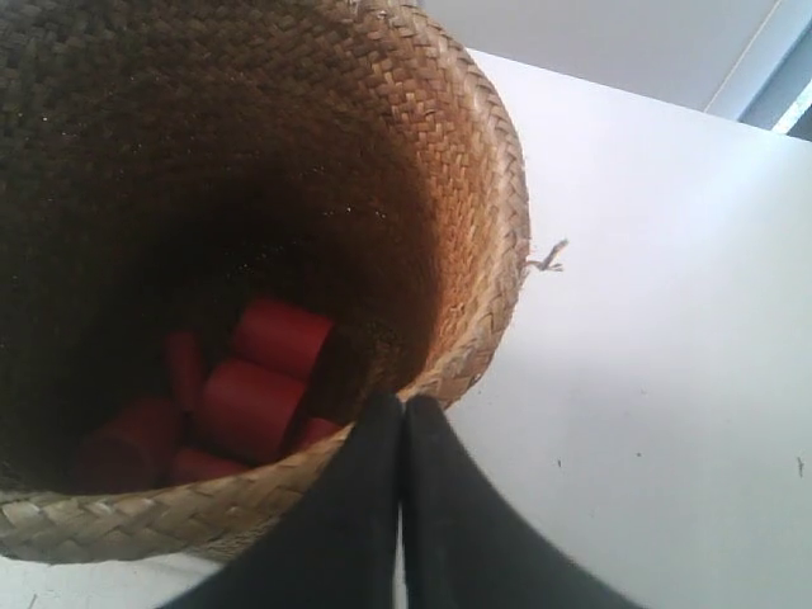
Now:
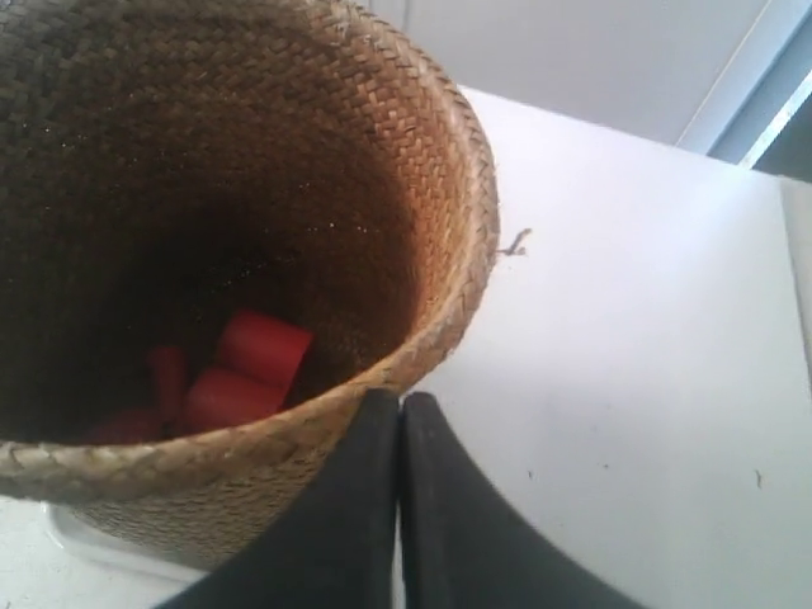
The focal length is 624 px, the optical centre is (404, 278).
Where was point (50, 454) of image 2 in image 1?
[40, 509]
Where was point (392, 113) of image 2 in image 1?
[410, 95]
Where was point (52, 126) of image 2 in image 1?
[50, 114]
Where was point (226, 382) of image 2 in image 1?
[242, 375]
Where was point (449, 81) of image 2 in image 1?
[471, 62]
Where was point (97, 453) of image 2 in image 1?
[91, 507]
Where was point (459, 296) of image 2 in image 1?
[487, 314]
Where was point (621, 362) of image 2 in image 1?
[652, 345]
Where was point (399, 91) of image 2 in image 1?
[416, 72]
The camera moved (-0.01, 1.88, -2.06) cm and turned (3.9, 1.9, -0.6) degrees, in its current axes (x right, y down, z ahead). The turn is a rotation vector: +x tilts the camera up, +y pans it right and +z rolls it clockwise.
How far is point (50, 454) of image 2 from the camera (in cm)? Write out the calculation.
In image 1: (40, 509)
Lens distortion: small
With the camera's turn undone = (40, 509) rotated by (-3.9, -1.9, 0.6) degrees = (-2, 560)
Shift in y = 560 - 454 = 106 px
Pixels from centre = 560 - 278 = 282 px
Depth = (focal length · move down - pixels from centre · move ahead) / shift = (624 · 1.88 - 282 · (-2.06)) / 106 = (1173.12 - (-580.92)) / 106 = 1754.04 / 106 = 16.5 cm
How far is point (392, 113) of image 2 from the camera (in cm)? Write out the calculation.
In image 1: (410, 95)
Lens distortion: small
With the camera's turn undone = (410, 95) rotated by (-3.9, -1.9, 0.6) degrees = (391, 140)
Shift in y = 140 - 113 = 27 px
Pixels from centre = 140 - 278 = -138 px
Depth = (focal length · move down - pixels from centre · move ahead) / shift = (624 · 1.88 - (-138) · (-2.06)) / 27 = (1173.12 - 284.28) / 27 = 888.84 / 27 = 32.9 cm
